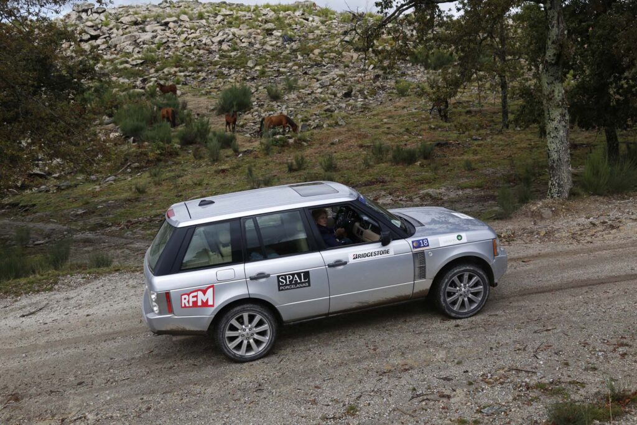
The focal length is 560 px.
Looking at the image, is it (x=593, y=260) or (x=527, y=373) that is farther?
(x=593, y=260)

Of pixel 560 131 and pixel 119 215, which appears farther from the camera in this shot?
pixel 119 215

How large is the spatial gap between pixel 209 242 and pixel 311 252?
111cm

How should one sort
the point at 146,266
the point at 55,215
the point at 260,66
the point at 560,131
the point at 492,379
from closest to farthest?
the point at 492,379 < the point at 146,266 < the point at 560,131 < the point at 55,215 < the point at 260,66

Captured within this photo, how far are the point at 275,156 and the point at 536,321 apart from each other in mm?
14995

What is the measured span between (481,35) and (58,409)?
1160 centimetres

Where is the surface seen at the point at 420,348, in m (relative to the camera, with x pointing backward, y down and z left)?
(-5.93, 1.44, -1.08)

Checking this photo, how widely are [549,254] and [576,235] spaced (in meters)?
1.28

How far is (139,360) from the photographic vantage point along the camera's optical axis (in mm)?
6391

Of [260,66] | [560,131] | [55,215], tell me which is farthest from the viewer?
[260,66]

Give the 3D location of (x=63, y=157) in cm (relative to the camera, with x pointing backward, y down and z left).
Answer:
(-1263, -125, 578)

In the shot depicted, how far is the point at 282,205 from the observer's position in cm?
619

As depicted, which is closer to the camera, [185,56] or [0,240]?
[0,240]

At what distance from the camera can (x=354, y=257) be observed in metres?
6.17

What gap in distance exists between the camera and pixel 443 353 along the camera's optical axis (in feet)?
18.9

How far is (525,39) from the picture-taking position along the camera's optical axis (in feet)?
47.9

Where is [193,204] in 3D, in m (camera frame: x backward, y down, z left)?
(-6.74, -0.10, 1.52)

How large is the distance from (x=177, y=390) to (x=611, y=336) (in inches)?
176

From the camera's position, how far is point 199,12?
45625mm

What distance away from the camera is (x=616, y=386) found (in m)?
4.82

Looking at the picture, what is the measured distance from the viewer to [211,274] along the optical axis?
584 cm

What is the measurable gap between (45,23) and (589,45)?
1349cm

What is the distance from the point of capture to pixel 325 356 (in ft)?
19.7
